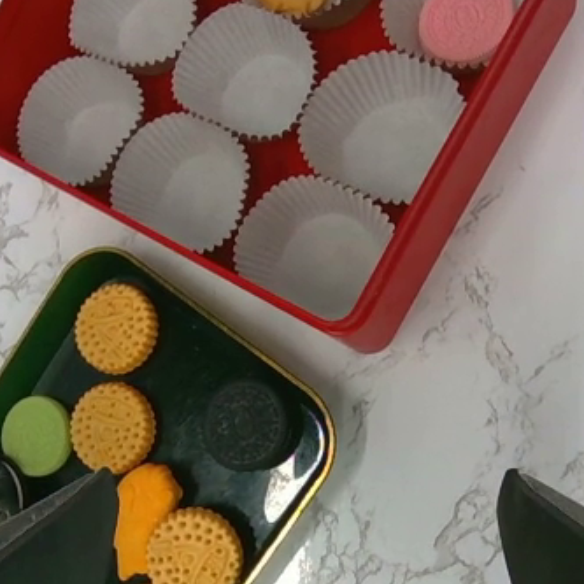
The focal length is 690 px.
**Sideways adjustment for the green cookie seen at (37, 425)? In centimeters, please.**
14.7 centimeters to the left.

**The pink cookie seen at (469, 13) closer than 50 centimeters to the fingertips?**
Yes.

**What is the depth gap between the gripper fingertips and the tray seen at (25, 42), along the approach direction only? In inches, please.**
11.7 inches.

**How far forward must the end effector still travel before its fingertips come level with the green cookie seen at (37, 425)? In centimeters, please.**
15.1 centimeters.

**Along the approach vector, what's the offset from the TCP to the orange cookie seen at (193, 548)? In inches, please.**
3.0 inches.

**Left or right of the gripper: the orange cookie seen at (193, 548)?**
Left.

